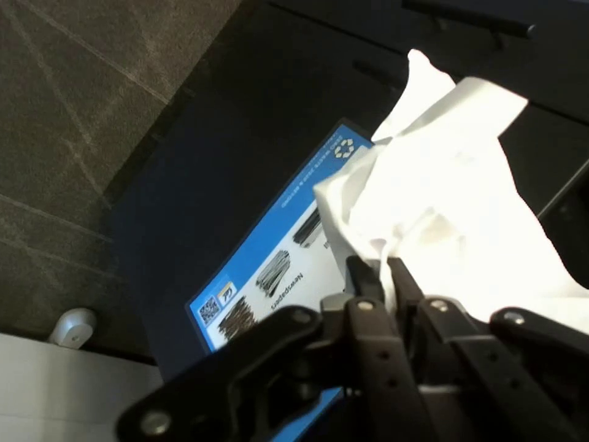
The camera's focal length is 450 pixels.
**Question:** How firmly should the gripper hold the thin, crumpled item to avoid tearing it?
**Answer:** Gently, with a light grip

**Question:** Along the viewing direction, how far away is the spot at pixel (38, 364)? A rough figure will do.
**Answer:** I'd say 89 cm.

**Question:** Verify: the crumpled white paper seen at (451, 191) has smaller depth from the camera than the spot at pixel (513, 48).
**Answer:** yes

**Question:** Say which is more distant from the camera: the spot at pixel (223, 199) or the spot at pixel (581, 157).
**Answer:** The spot at pixel (223, 199) sits farther back.

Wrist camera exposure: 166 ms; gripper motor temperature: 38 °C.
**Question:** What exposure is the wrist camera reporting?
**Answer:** The wrist camera is reporting an exposure of 166 ms.

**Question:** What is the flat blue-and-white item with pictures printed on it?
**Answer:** A recycling label

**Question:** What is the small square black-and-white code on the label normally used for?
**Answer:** Scanning to open a link or information

